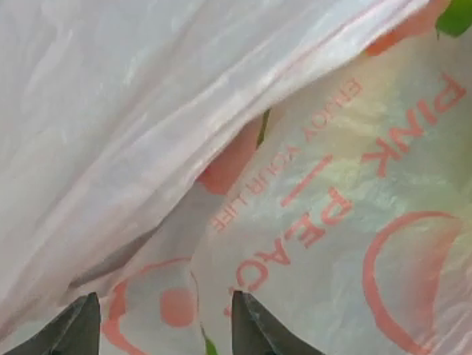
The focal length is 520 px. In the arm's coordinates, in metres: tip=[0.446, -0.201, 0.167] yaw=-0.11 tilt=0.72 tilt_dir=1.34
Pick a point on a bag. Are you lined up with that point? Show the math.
Bag: pixel (143, 36)
Where the gripper would land if lowered vertically: (142, 240)
Gap right in the image ~ 0.000 m
Gap up in the image ~ 0.092 m
Image right, in the arm's axes = (cos(yaw), sin(yaw)) = (cos(-0.11), sin(-0.11)) = (0.994, -0.110)
Image up, in the arm's axes = (-sin(yaw), cos(yaw)) = (0.110, 0.994)
Move = gap right * image right + gap up * image up = 0.000 * (0.994, -0.110) + 0.092 * (0.110, 0.994) = (0.010, 0.091) m
New position = tip + move = (0.446, -0.201) + (0.010, 0.091) = (0.456, -0.110) m
Distance to move = sqrt(0.010**2 + 0.091**2) = 0.092 m
Lined up (within 0.02 m)? 0.092 >= 0.02, so no
